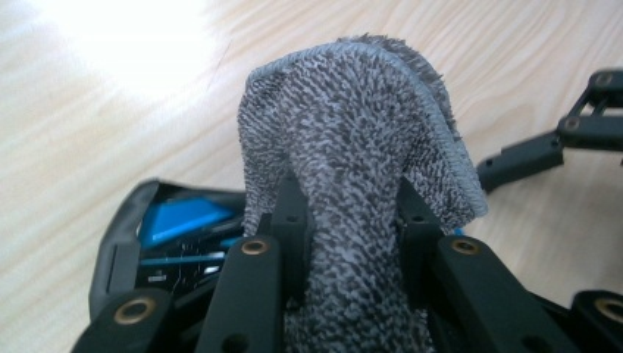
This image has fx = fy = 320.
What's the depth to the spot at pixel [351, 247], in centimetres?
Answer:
7.1 centimetres
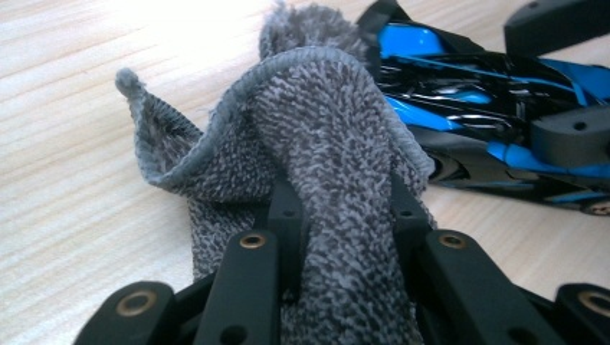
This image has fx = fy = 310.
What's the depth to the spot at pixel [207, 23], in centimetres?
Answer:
15.5 centimetres
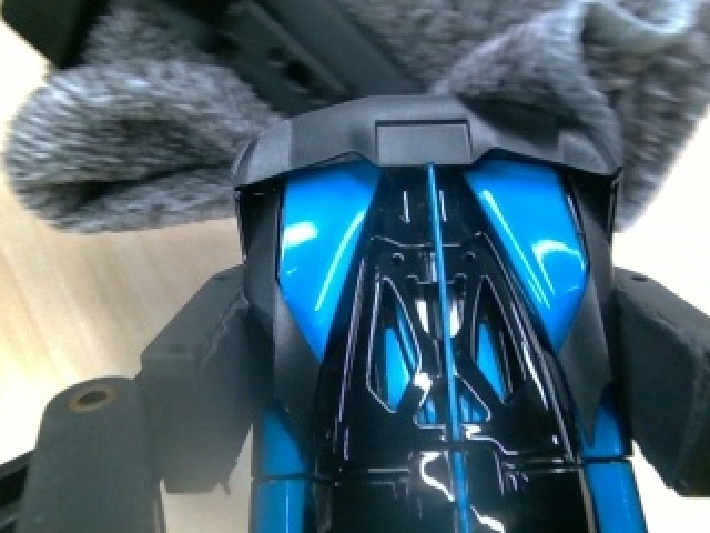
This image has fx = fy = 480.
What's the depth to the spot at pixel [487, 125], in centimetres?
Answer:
7.7 centimetres
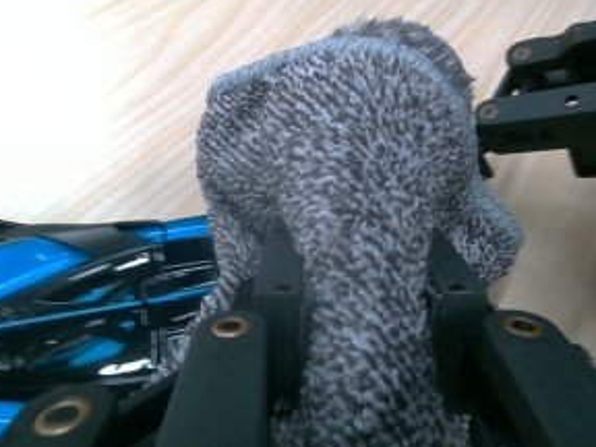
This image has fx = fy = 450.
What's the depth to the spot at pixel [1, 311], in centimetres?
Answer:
10.7 centimetres
